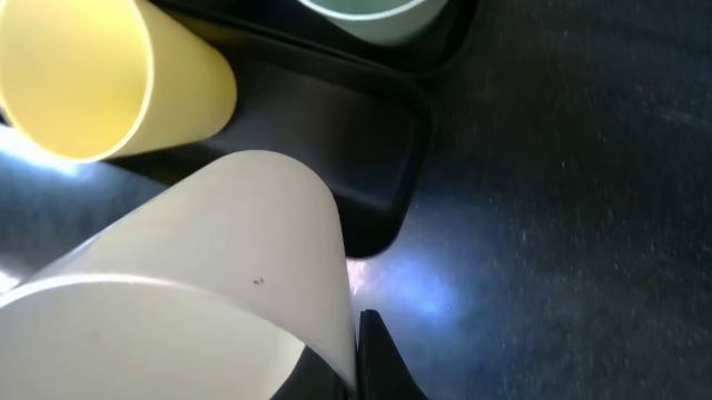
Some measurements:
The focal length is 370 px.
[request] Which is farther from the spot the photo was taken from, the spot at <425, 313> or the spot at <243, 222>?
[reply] the spot at <425, 313>
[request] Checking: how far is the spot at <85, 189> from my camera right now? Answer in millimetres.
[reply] 241 mm
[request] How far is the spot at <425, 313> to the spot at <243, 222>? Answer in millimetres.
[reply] 158 mm
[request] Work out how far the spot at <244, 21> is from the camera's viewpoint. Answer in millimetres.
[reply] 201 mm
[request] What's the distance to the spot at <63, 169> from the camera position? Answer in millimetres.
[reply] 240 mm
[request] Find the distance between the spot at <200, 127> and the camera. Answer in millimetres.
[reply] 178 mm
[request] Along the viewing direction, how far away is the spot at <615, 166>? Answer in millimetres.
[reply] 179 mm
